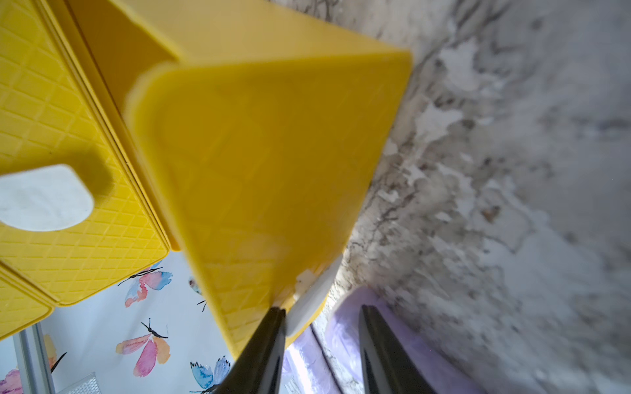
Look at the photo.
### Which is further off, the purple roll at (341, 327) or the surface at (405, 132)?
the purple roll at (341, 327)

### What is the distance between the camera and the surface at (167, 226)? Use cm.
~18.0 cm

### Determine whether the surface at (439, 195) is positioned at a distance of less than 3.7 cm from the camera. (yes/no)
no

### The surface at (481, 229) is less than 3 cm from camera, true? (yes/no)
no

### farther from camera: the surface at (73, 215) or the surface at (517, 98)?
the surface at (73, 215)

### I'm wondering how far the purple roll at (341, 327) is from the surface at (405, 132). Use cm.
~8.7 cm

